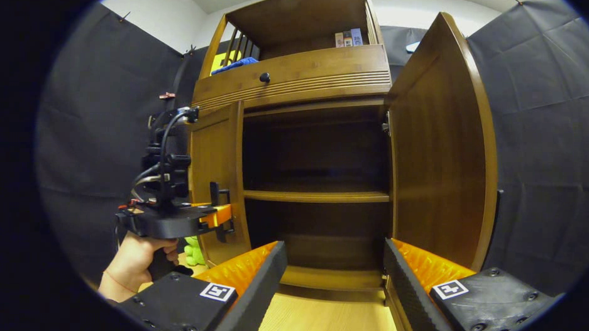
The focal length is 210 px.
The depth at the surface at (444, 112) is 0.136 meters.
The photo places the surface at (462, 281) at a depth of 0.052 meters.
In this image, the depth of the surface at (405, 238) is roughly 0.273 meters.
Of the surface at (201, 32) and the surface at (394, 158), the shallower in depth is the surface at (394, 158).
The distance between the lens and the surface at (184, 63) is 1.110 meters.
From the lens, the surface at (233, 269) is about 0.108 meters away.
